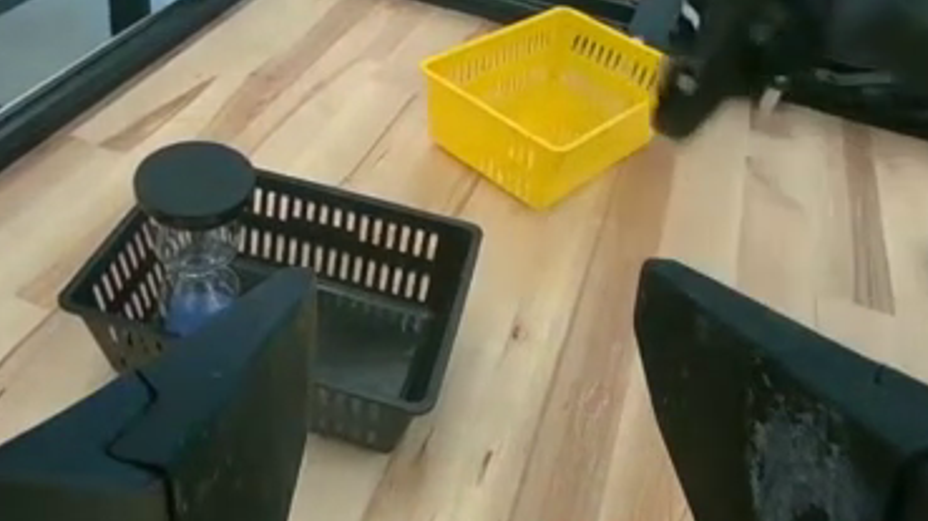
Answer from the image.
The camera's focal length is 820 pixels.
The dark cap is roughly 4.4 centimetres across.
Measured from the camera, the closer of the dark cap and the black basket is the dark cap.
The distance separating the black basket at (388, 255) and the dark cap at (197, 174) is roughly 11.6 centimetres.
